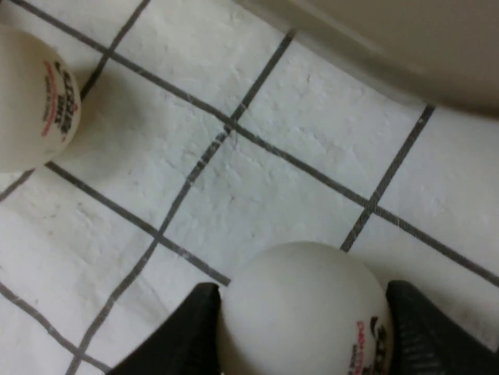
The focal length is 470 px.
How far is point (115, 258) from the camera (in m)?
0.138
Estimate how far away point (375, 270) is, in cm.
12.9
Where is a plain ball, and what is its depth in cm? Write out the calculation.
Position in the image: (11, 92)
Edge pixels: (11, 28), (11, 171)
Apparent size = 171 - 28 = 143 px
True size ≈ 3.7 cm
Distance from the camera = focal length × true size / apparent size = 470 × 3.7 / 143 = 12.2 cm
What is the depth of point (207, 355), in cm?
9.8
